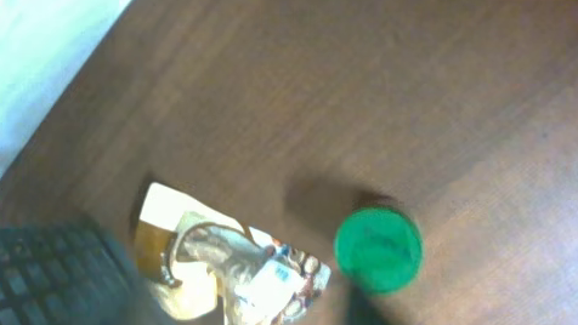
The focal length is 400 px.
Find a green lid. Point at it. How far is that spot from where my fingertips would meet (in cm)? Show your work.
Where the fingertips would meet: pixel (250, 290), depth ≈ 9.5 cm
Green lid: pixel (378, 245), depth ≈ 30.4 cm
Forward = object depth − fingertip depth = 30.4 − 9.5 = 20.9 cm
Right of the fingertips ≈ 9.8 cm
Down from the fingertips ≈ 4.3 cm
Straight-line distance = √(forward² + right² + down²) = √(20.9² + 9.8² + 4.3²) = 23.5 cm
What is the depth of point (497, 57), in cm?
34.8
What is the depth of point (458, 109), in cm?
35.9
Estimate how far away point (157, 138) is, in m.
0.483
